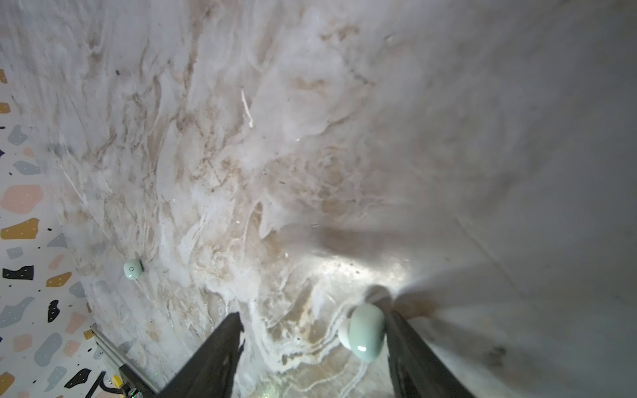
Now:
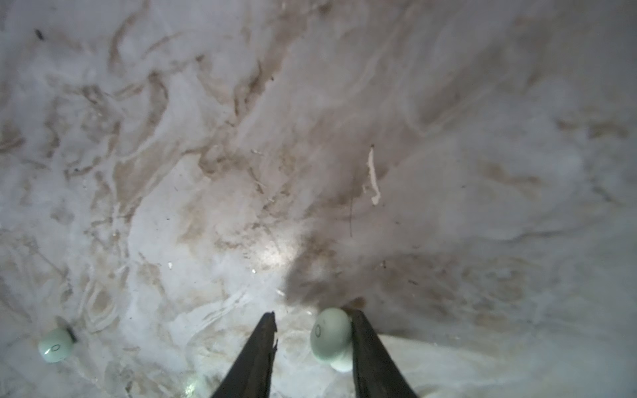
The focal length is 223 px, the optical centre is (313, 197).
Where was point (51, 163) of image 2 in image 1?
[126, 145]
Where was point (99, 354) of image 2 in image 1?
[153, 278]
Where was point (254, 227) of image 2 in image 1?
[203, 161]
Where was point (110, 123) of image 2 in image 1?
[143, 112]
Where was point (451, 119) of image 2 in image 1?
[271, 56]
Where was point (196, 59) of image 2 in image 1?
[167, 62]
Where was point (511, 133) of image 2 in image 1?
[301, 53]
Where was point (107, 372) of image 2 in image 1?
[158, 293]
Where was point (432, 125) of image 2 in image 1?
[264, 62]
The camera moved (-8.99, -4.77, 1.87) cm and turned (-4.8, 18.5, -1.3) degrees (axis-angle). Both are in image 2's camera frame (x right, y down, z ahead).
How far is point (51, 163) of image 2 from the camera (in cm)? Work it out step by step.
In image 1: (126, 145)
Lens distortion: small
With the camera's turn undone = (126, 145) rotated by (4.8, -18.5, 1.3) degrees = (-60, 87)
Disparity in x = -60 - 51 = -111 px
Pixels from centre = -60 - 313 = -373 px
Depth = (focal length × move right - pixels from centre × move ahead) / disparity = (223 × (-8.99) - (-373) × 1.87) / (-111) = (-2004.77 - (-697.51)) / (-111) = -1307.26 / (-111) = 11.8 cm
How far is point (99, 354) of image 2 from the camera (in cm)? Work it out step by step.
In image 1: (153, 278)
Lens distortion: small, but non-square pixels can throw off triangulation
Depth by eye ≈ 16.4 cm
